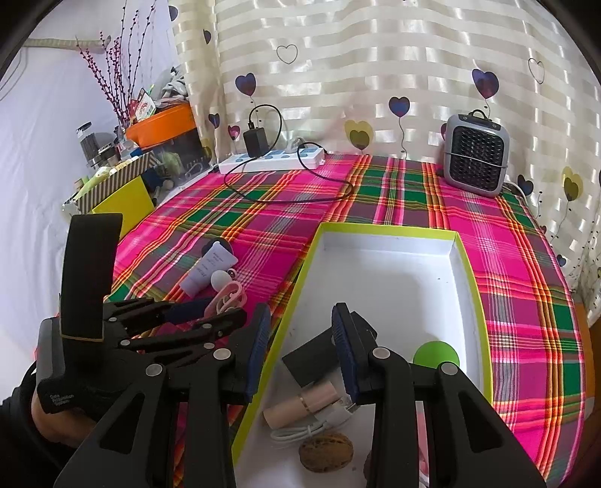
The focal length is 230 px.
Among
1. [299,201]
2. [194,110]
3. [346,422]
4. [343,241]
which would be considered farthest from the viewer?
[194,110]

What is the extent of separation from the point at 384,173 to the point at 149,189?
1.979 ft

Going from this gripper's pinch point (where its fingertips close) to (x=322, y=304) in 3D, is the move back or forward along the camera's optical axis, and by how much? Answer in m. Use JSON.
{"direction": "forward", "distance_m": 0.075}

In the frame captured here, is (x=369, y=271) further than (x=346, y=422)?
Yes

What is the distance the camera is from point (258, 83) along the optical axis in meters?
0.448

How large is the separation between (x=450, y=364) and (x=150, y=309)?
0.678ft

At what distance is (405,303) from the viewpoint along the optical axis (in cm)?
18.8

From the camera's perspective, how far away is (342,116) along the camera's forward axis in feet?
1.429

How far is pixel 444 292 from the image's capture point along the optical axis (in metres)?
0.186

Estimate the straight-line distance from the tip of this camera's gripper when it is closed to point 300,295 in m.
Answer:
0.063

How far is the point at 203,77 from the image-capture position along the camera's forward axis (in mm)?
416

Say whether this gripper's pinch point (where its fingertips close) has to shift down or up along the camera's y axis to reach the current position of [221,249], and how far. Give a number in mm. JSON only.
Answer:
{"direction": "up", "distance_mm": 39}

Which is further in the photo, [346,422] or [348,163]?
[348,163]

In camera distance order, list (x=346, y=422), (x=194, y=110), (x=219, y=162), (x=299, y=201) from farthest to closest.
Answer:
(x=219, y=162)
(x=194, y=110)
(x=299, y=201)
(x=346, y=422)

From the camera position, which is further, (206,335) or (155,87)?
(155,87)

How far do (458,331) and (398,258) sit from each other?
102 mm

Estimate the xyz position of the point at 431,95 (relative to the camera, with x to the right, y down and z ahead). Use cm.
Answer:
(25.5, -30.1, 31.5)

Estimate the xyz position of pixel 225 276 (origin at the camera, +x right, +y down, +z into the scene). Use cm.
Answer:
(-7.4, 2.5, 22.7)

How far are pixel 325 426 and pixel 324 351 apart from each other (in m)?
0.052

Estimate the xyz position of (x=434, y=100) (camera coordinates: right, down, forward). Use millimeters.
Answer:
(262, -295, 319)

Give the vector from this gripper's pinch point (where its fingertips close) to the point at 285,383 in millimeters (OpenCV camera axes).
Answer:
(-11, 62, 23)

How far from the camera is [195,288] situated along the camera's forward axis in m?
0.228

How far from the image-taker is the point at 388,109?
1.245 ft

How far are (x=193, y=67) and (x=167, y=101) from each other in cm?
10.4

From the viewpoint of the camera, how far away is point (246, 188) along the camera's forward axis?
437 millimetres

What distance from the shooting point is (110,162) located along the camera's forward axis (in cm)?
68.4

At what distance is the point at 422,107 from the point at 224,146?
0.519 meters
